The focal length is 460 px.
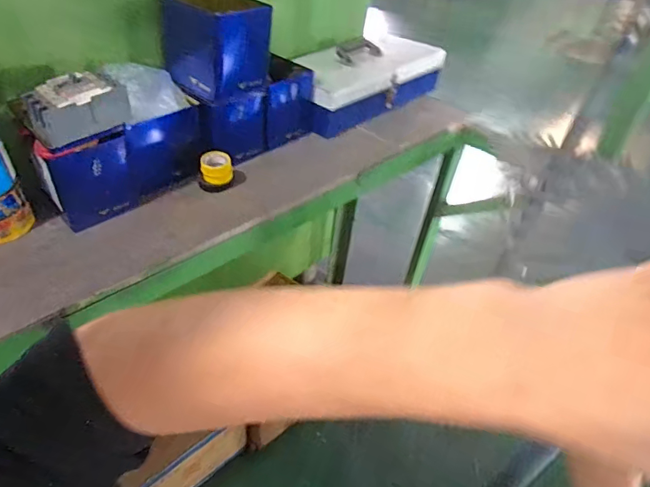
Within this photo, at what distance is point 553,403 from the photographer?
16.1 centimetres

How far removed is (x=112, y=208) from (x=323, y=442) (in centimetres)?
114.4

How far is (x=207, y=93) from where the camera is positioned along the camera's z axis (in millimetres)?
822

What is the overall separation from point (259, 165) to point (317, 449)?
1061 millimetres

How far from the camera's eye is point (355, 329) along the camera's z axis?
0.180m

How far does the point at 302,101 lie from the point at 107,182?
45.2 centimetres

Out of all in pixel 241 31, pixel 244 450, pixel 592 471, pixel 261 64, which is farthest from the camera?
pixel 244 450

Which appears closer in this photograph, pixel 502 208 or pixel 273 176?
pixel 273 176

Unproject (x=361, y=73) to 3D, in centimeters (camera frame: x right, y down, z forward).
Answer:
(7.7, -40.1, 111.8)

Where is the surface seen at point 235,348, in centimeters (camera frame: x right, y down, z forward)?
(-3.8, 4.4, 18.6)

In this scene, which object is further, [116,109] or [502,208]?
[502,208]

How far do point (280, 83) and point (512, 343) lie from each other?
0.856 metres

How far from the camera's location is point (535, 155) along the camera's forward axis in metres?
1.075

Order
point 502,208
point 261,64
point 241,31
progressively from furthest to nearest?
point 502,208 → point 261,64 → point 241,31

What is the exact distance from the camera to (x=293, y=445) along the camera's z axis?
1.527m

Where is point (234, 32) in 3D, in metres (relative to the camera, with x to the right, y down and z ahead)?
(-0.155, -0.350, 0.755)

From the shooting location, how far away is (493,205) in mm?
1182

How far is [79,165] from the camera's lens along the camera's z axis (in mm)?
670

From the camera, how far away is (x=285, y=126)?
0.982 meters

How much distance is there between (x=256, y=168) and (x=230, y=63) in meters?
0.207

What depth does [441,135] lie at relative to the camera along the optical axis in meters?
1.139

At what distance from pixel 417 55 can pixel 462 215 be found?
0.422 metres

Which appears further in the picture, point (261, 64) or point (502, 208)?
point (502, 208)
